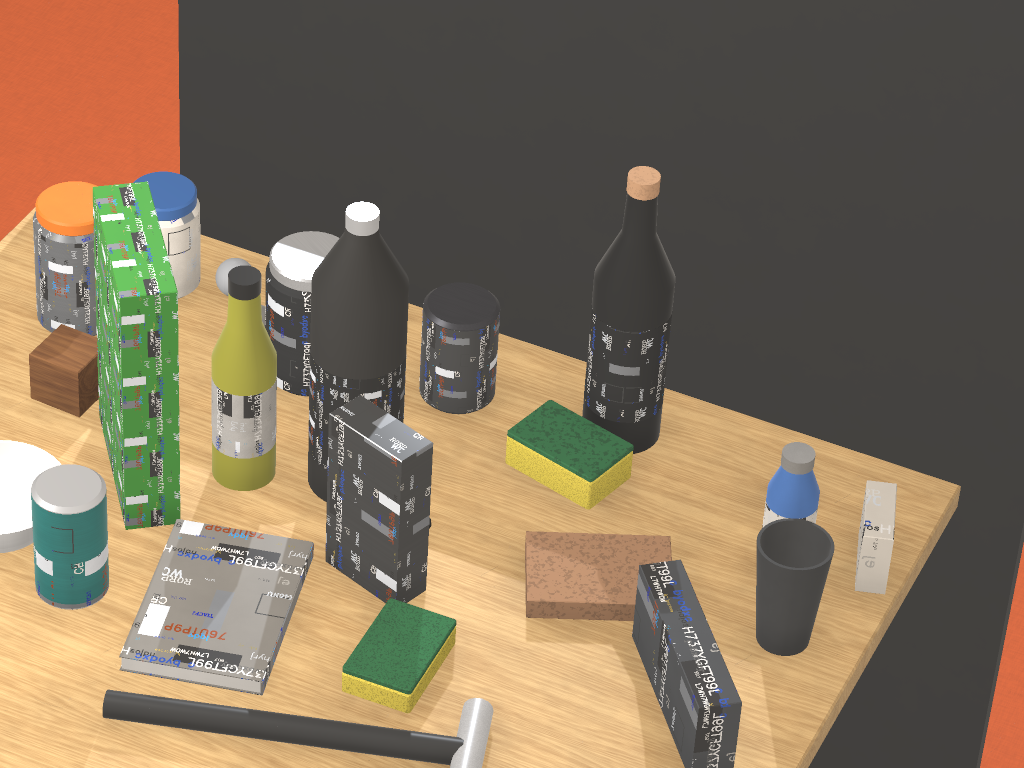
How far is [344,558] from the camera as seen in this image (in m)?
3.12

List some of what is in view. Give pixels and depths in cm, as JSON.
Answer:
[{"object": "jar", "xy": [65, 257], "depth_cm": 331.3}, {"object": "sponge", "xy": [569, 454], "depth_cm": 322.1}]

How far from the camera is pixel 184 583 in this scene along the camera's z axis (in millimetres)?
3090

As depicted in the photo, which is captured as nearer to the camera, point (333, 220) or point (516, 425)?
point (516, 425)

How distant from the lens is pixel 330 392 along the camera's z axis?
3.13 metres

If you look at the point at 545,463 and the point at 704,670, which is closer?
the point at 704,670

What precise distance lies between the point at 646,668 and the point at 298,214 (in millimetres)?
972

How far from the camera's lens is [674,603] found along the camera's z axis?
9.836 ft

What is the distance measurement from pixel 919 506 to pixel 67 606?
808 mm

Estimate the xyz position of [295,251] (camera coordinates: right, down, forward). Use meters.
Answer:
(-0.206, -0.126, 3.275)

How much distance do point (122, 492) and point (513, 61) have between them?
27.92 inches

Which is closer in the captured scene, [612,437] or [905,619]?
[612,437]

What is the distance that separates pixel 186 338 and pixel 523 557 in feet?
1.48

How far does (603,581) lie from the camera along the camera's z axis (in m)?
3.11

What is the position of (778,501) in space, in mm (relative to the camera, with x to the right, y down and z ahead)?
(240, 106, 3092)

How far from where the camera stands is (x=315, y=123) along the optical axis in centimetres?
375.3

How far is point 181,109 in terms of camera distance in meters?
3.83

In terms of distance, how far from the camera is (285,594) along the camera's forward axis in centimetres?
308.5
